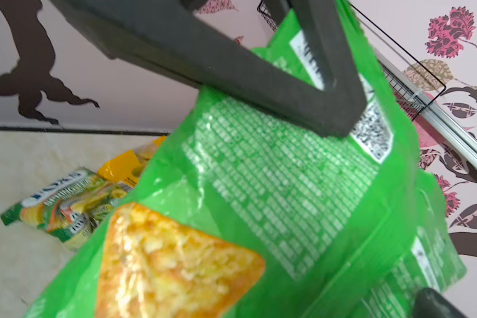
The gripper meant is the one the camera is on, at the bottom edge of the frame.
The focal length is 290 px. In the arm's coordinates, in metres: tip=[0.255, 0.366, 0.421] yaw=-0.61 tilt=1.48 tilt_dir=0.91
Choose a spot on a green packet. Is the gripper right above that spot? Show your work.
Green packet: pixel (274, 186)
Going straight down, the gripper lands at: (270, 305)
Error right in the image: about -0.019 m
Error up in the image: about 0.010 m
Image right, in the arm's axes = (cos(yaw), sin(yaw)) = (cos(-0.61), sin(-0.61)) = (0.820, -0.573)
Image up, in the arm's axes = (-sin(yaw), cos(yaw)) = (0.573, 0.820)
Move = error right * image right + error up * image up = -0.019 * (0.820, -0.573) + 0.010 * (0.573, 0.820) = (-0.010, 0.019) m
Goal = tip + move = (0.255, 0.366) + (-0.010, 0.019) = (0.245, 0.385) m
Distance to move = sqrt((-0.010)^2 + 0.019^2) = 0.021 m
Lined up (within 0.02 m)? 0.021 >= 0.02, so no
